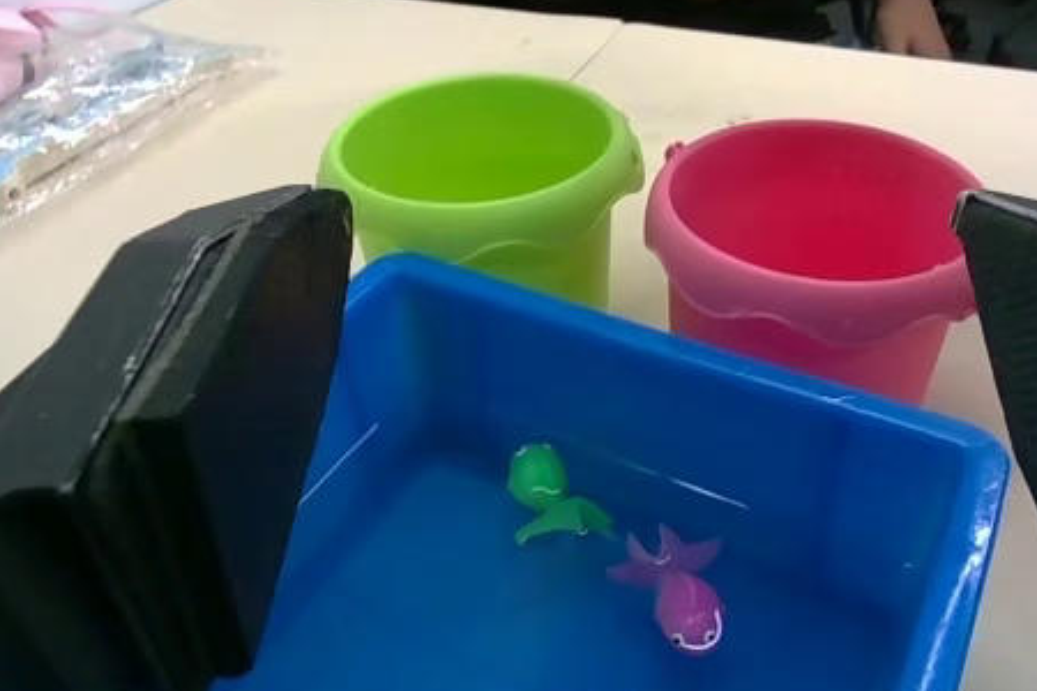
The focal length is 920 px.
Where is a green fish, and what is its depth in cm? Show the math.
Location: (538, 473)
Endpoints: (554, 449), (562, 529)
Size in the image = sqrt((562 - 554)^2 + (529 - 449)^2) = 80 px
Real size: about 2.4 cm
Depth = focal length * real size / size in the image = 920 * 2.4 / 80 = 27.6 cm
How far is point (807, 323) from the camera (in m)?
0.248
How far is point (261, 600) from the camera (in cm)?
7.0
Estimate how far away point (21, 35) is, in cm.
60.0
